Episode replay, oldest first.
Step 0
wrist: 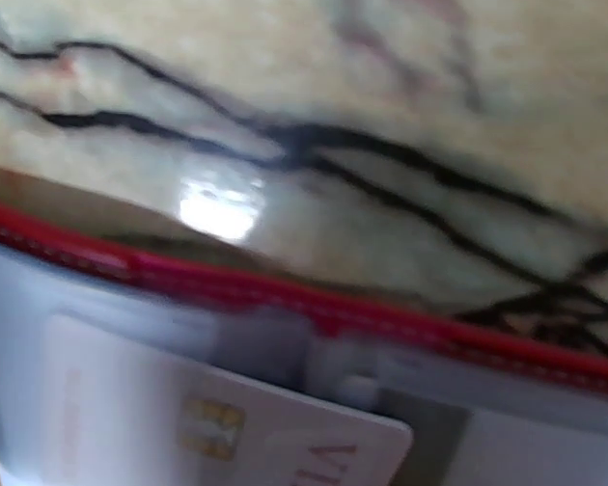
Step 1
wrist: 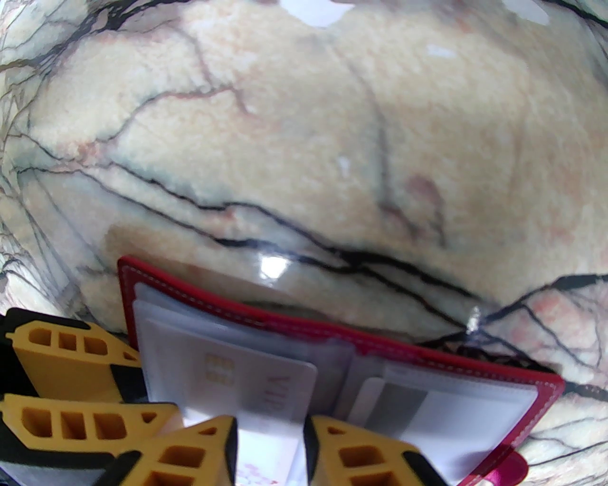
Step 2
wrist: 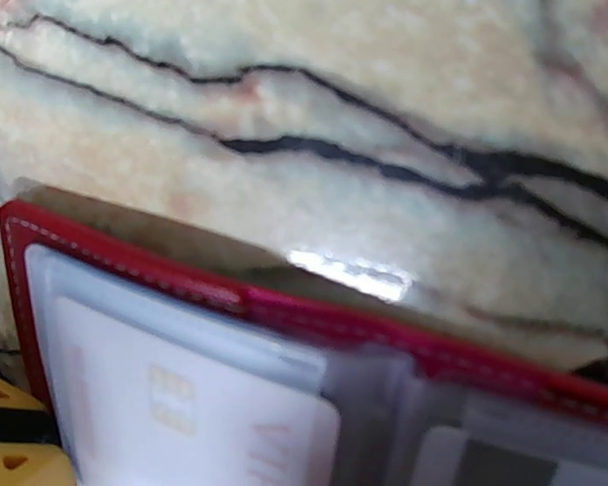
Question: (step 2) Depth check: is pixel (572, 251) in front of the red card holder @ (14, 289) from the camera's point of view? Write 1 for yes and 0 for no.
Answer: 1

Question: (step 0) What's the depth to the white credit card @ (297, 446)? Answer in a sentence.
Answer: The estimated depth of the white credit card @ (297, 446) from the camera is 9.0 centimeters.

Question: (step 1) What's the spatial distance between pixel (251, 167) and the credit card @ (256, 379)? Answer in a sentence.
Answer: A string stretched from pixel (251, 167) to the credit card @ (256, 379) would measure 5.9 centimeters.

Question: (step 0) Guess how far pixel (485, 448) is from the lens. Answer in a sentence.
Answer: Pixel (485, 448) is at a depth of 8.3 centimeters.

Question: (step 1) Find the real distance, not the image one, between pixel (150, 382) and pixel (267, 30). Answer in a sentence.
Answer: The distance separating pixel (150, 382) and pixel (267, 30) is roughly 11.9 centimeters.

